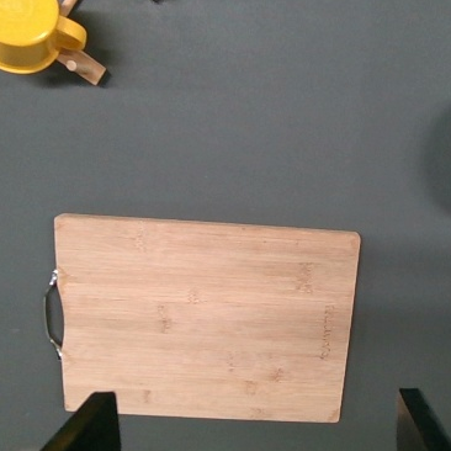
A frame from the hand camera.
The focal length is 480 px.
distance left right from fingers to the cutting board at pixel (202,320)? Left by 90 mm
If the gripper moves 700 mm in the direction it points, is it still short of the cutting board at pixel (202,320), or not? Write 1 for yes and 0 for no. 0
